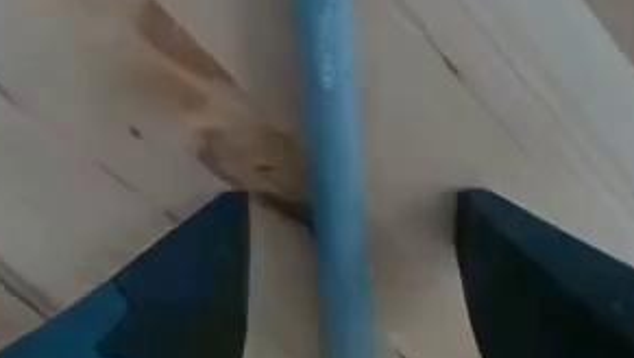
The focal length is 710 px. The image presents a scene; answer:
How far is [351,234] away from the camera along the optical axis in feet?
0.348

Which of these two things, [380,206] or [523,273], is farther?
[380,206]

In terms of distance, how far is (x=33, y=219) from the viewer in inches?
4.25

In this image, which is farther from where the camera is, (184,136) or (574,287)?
(184,136)

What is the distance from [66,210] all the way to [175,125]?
0.073 feet

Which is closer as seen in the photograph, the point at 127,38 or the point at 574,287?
the point at 574,287

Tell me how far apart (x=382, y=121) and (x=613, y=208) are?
38mm

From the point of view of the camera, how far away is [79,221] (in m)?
0.108

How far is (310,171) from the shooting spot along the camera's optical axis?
0.105 meters

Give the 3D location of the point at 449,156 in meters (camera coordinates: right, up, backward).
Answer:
(0.020, 0.004, -0.105)

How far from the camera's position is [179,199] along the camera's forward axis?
0.352ft

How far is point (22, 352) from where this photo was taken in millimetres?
61

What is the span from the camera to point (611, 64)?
0.328ft

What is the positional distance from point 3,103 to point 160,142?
2.3 cm

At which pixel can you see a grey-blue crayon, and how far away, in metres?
(327,149), 0.101 metres

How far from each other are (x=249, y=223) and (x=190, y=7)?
3.4 centimetres

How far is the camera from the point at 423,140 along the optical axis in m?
0.104

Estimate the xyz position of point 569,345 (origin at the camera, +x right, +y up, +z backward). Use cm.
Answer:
(2.6, -1.7, -7.5)
